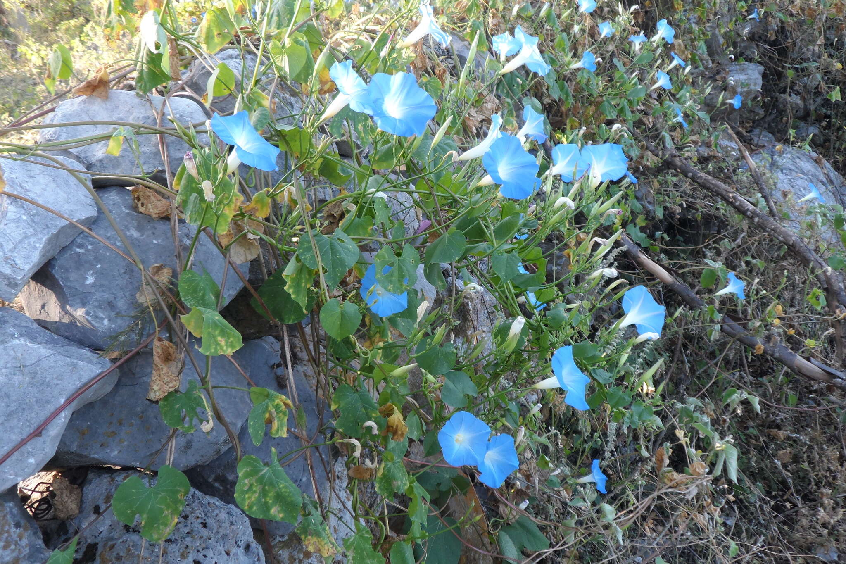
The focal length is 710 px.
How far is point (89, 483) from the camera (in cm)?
71.0
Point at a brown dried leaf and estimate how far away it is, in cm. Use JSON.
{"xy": [164, 370], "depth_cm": 67.0}
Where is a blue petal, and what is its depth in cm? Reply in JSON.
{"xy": [245, 140], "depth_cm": 61.0}
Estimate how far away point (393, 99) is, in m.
0.684
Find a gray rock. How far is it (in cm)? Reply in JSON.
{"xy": [112, 279], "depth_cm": 71.5}
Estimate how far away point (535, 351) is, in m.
0.873
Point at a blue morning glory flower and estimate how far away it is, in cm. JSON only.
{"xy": [400, 104], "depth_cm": 68.3}
